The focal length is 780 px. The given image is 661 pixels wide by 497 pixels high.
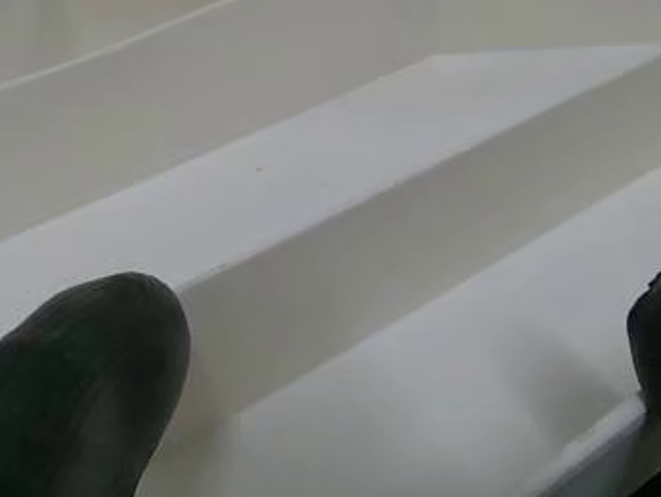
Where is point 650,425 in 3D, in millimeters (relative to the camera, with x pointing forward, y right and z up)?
(97, 41, -23)

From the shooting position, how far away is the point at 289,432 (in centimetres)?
13.0

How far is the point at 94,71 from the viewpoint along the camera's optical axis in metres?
0.157

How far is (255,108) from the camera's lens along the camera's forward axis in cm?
18.5

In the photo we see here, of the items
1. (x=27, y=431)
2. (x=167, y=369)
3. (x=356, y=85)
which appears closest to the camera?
(x=27, y=431)

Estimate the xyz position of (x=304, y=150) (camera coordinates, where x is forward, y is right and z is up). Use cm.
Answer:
(18.4, -0.6, 2.3)

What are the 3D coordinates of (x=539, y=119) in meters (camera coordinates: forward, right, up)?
(0.140, 0.038, 0.024)

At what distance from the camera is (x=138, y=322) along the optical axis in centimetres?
8.5

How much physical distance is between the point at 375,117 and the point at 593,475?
0.116 meters

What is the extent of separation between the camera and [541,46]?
20.2 cm

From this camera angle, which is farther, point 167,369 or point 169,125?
point 169,125

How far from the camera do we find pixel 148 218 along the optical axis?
6.58 inches

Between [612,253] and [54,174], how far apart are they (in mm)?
116

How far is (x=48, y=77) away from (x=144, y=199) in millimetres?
33

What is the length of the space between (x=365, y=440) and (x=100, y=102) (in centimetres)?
8.8

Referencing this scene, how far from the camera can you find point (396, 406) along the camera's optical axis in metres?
0.134

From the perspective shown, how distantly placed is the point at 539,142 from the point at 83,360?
9.9 centimetres

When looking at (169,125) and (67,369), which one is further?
(169,125)

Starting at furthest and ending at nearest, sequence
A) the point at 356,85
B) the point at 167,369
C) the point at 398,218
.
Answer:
1. the point at 356,85
2. the point at 398,218
3. the point at 167,369

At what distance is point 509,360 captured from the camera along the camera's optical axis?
0.139m

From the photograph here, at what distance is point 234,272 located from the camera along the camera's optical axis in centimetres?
11.4

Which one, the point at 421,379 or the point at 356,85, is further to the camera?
the point at 356,85
